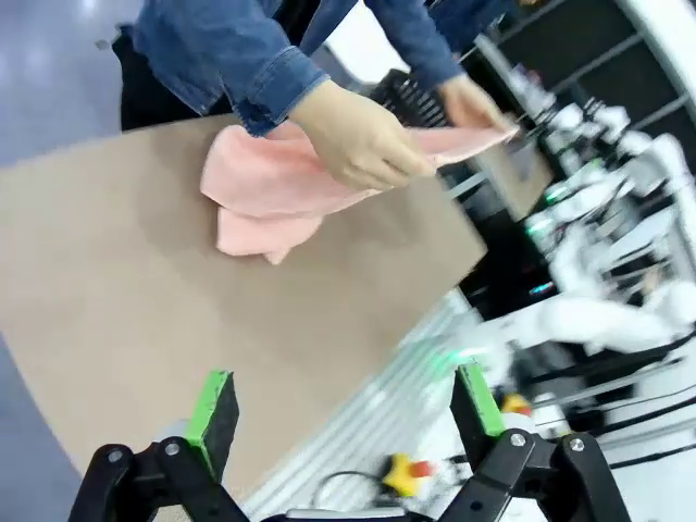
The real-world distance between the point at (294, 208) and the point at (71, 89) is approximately 1542 mm.
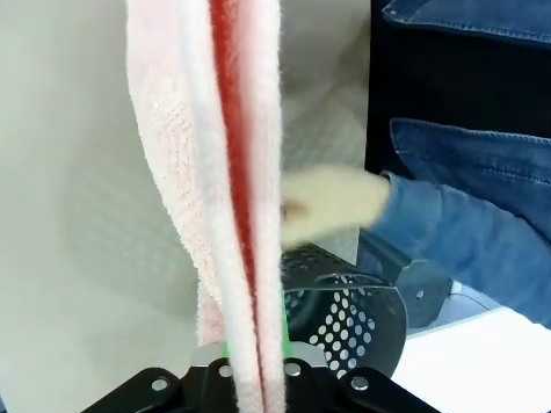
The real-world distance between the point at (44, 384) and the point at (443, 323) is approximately 770 mm.
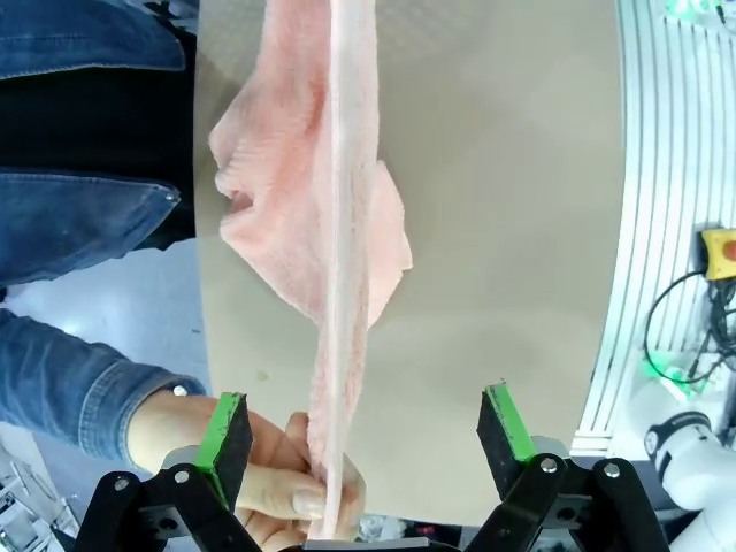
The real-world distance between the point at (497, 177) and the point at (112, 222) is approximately 490 mm.
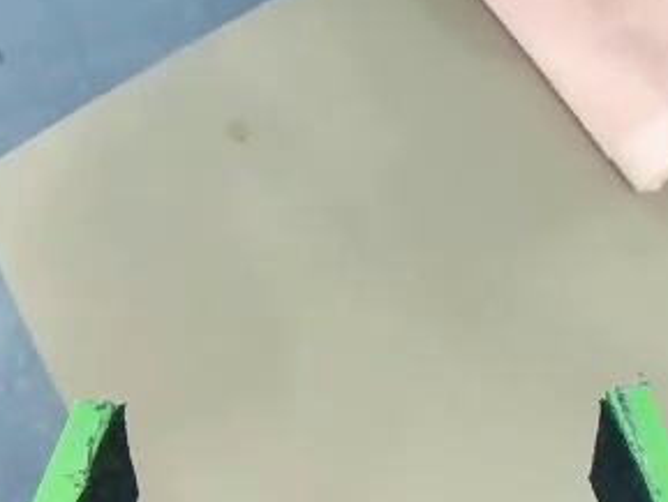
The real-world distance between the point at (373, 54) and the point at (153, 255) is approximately 273 mm.
